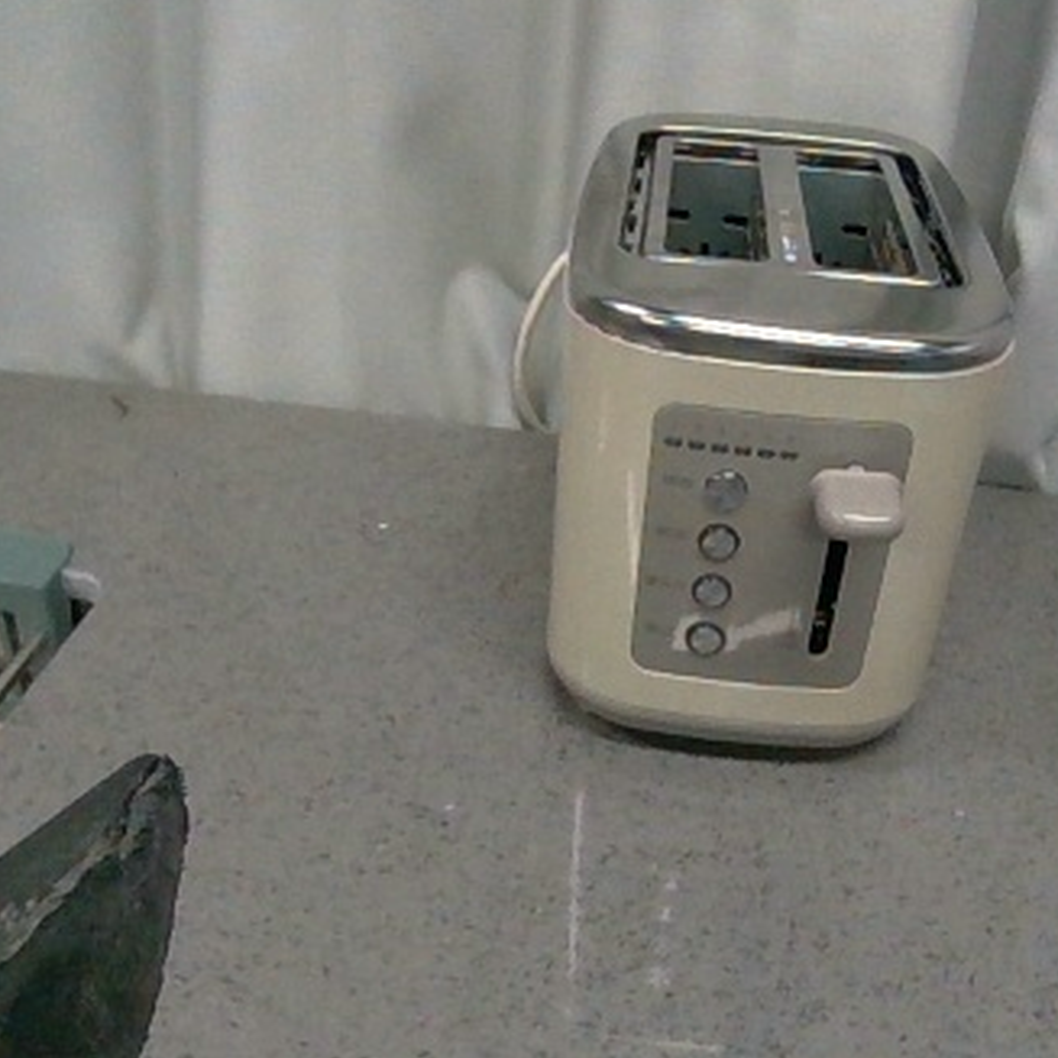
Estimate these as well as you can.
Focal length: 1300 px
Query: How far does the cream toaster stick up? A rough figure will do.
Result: 18 centimeters
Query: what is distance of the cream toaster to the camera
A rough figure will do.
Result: 40 centimeters
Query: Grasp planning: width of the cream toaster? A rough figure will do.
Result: 14 centimeters
